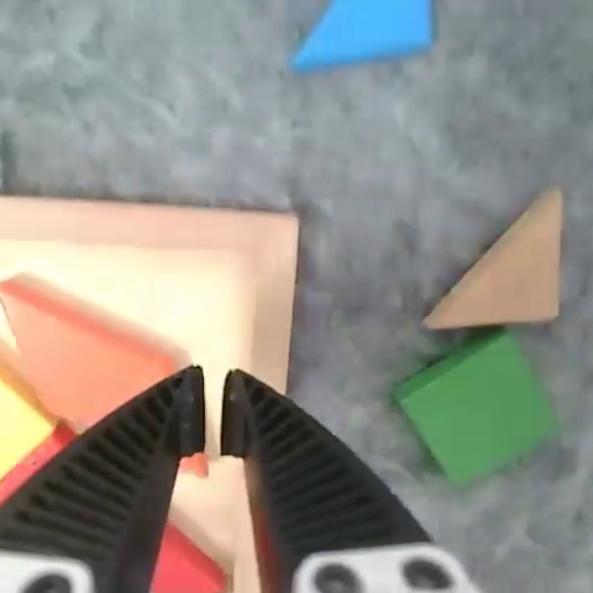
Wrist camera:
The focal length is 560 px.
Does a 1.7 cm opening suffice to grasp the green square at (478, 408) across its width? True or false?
false
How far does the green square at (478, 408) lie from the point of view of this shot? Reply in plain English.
The depth is 16.4 cm.
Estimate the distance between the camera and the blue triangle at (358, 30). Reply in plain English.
13.8 cm or so.
